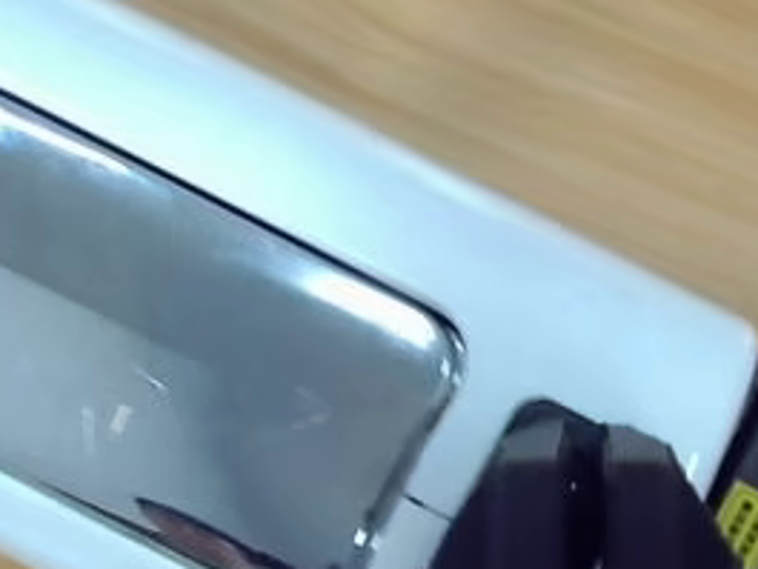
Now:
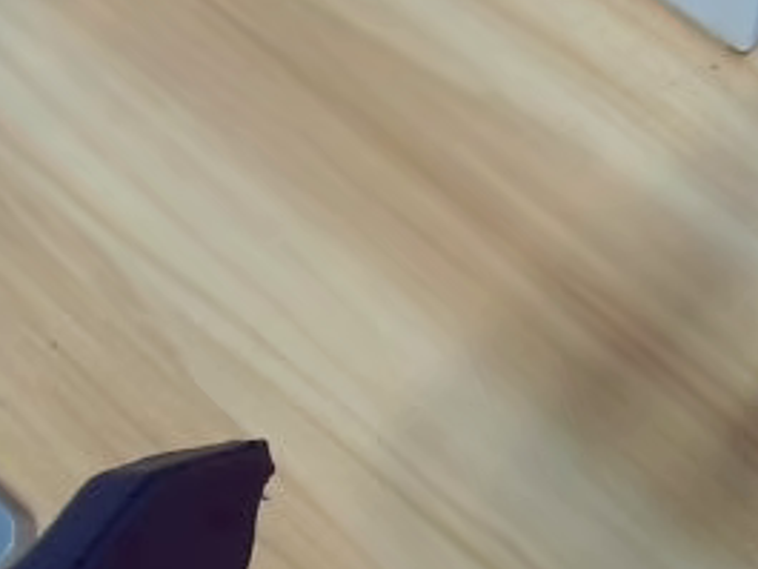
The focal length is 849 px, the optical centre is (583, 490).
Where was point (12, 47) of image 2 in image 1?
out of view
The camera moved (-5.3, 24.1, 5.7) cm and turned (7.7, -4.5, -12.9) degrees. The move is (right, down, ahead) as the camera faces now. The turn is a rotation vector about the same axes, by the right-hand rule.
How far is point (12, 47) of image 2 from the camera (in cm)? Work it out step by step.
Same point in image 1: out of view, so can't triangulate
Estimated depth: about 30.7 cm
